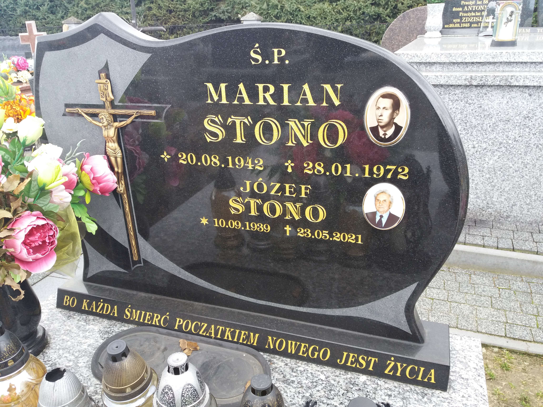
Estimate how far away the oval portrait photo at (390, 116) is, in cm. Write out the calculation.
Edges: (387, 86), (387, 146)
Actual size: about 12.4 cm
Size in the image = 146 - 86 = 60 px
Focal length: about 440 px
Distance = focal length * actual size / size in the image = 440 * 12.4 / 60 = 90.9 cm
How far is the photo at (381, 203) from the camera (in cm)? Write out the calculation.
Edges: (383, 182), (383, 230)
Actual size: about 10.6 cm
Size in the image = 230 - 182 = 48 px
Distance = focal length * actual size / size in the image = 440 * 10.6 / 48 = 97.2 cm
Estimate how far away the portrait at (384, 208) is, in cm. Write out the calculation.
Edges: (377, 191), (391, 227)
Actual size: about 8.7 cm
Size in the image = sqrt((391 - 377)^2 + (227 - 191)^2) = 39 px
Distance = focal length * actual size / size in the image = 440 * 8.7 / 39 = 98.2 cm
